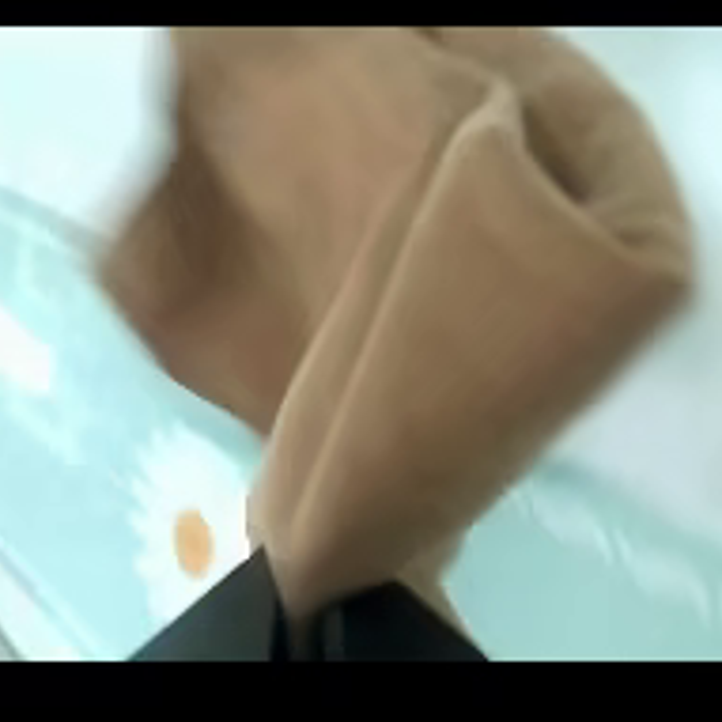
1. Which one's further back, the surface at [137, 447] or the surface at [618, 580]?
the surface at [137, 447]
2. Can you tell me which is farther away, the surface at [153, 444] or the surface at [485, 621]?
the surface at [153, 444]
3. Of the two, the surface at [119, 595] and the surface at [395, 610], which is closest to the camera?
the surface at [395, 610]
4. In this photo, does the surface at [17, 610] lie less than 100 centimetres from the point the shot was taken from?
yes
